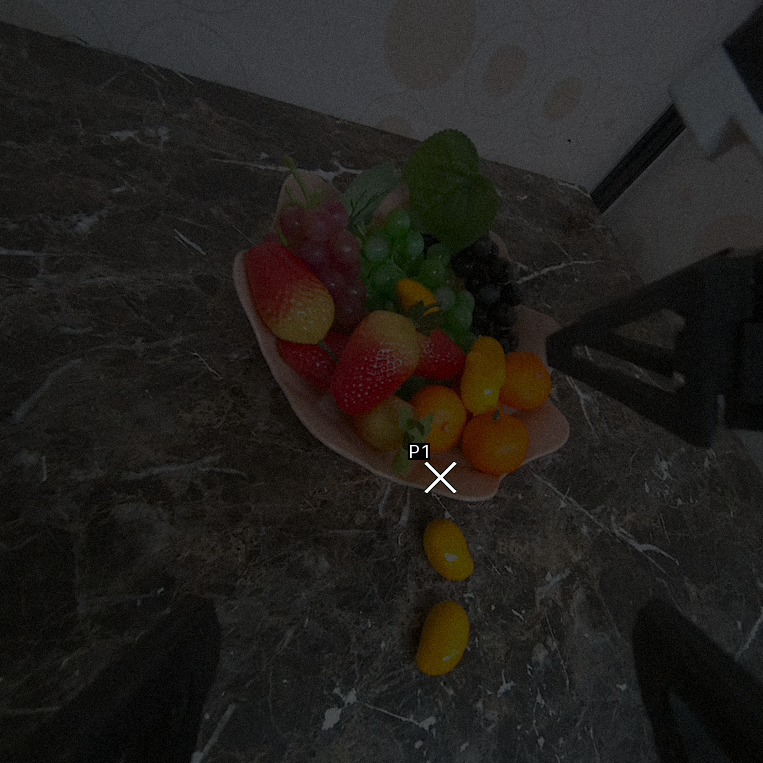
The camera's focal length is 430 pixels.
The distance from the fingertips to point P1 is 16.3 cm.
